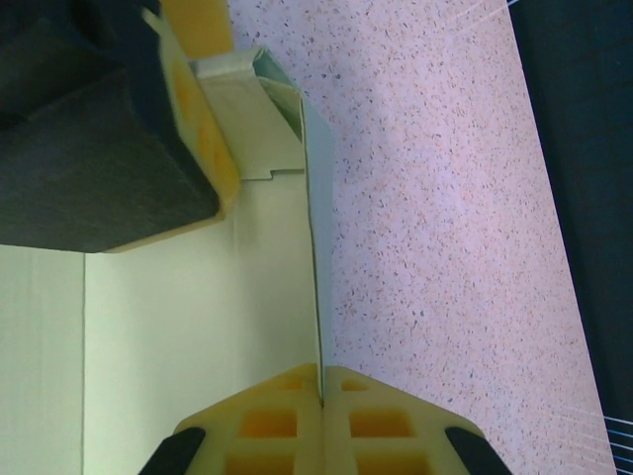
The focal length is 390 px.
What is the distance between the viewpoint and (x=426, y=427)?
2.50 inches

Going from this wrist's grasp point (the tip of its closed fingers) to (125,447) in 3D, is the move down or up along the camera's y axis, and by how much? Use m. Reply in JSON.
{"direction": "down", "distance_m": 0.051}

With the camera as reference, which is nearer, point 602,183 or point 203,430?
point 203,430

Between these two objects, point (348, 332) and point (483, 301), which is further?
point (483, 301)

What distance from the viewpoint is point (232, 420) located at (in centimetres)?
6.7

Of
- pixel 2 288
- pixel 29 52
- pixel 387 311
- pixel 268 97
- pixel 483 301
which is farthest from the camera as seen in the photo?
pixel 483 301

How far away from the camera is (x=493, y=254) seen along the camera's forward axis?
338mm

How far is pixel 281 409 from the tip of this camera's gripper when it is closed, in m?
0.023

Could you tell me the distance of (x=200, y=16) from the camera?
12.3 centimetres

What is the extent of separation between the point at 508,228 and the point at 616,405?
11.70 inches

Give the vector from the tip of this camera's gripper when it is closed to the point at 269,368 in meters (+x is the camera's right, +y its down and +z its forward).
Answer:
(-0.020, 0.014, 0.054)

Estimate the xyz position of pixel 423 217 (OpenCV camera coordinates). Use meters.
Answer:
(0.078, -0.018, 0.286)

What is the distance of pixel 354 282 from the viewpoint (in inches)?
9.45

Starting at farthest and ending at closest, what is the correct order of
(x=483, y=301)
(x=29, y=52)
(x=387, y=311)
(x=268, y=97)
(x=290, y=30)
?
1. (x=483, y=301)
2. (x=387, y=311)
3. (x=290, y=30)
4. (x=268, y=97)
5. (x=29, y=52)

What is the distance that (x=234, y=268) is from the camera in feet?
0.496

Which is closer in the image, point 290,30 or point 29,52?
point 29,52

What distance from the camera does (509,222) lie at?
36.1 centimetres

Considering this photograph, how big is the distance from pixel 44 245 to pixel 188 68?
49 millimetres

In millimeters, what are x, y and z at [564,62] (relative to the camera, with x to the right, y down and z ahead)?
(254, -184, 395)

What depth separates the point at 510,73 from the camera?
38.7 centimetres

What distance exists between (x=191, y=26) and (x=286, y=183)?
0.192ft

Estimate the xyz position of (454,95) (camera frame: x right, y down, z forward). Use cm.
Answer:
(11.4, -12.2, 32.3)

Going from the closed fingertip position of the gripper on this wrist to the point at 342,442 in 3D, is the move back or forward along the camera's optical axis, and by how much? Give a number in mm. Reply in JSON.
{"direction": "back", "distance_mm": 33}

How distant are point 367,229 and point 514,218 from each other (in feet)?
0.639

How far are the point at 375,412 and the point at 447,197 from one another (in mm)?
259

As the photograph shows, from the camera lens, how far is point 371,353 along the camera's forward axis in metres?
0.244

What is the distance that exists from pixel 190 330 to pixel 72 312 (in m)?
0.050
